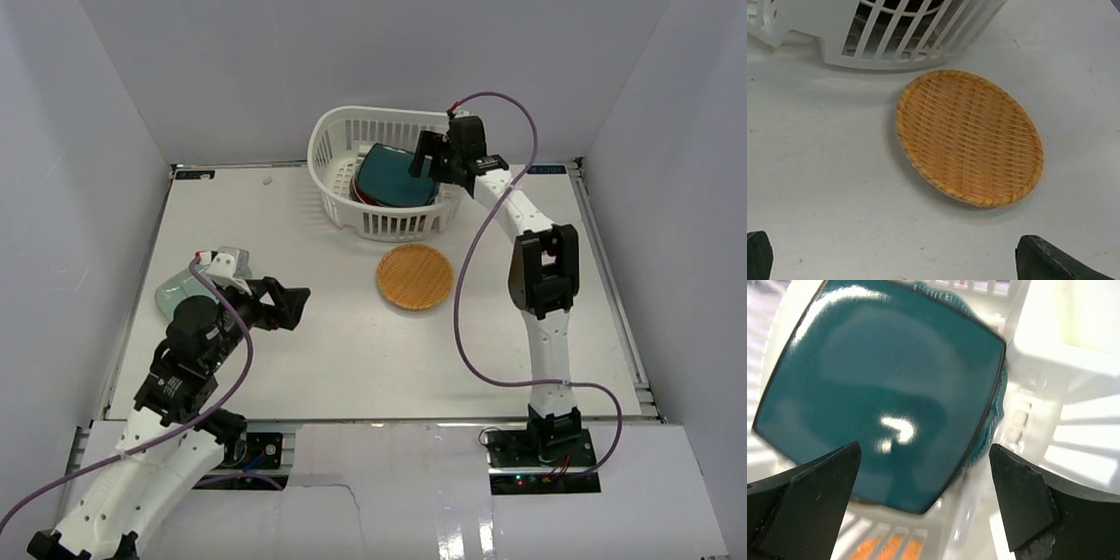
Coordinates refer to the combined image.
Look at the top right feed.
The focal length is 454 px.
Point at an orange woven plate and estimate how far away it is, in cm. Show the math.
Location: (971, 137)
Opposite edges: (911, 81), (1026, 196)
Span in pixels = √((1026 - 911)² + (196 - 81)²) = 163 px
True span ≈ 18.0 cm
Distance from the camera = focal length × true span / span in pixels = 454 × 18.0 / 163 = 50.1 cm
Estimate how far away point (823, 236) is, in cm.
41.2
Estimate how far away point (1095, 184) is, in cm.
56.3
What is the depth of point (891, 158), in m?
0.477
